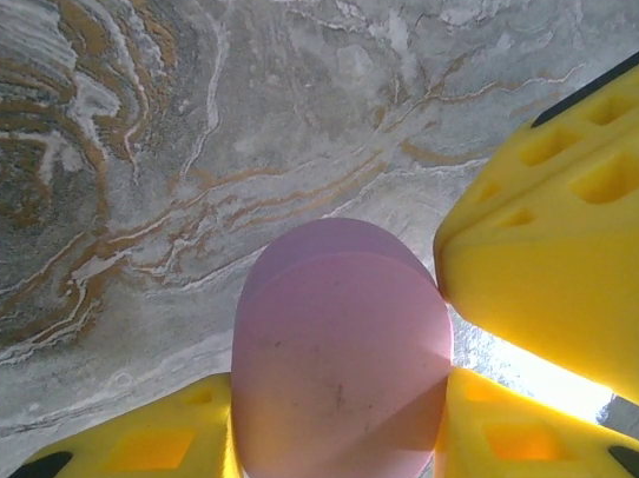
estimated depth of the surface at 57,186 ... 3.4 inches.
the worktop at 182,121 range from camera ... 3.6 inches.
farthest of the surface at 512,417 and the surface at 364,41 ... The surface at 364,41.
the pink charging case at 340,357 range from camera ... 3.1 inches.
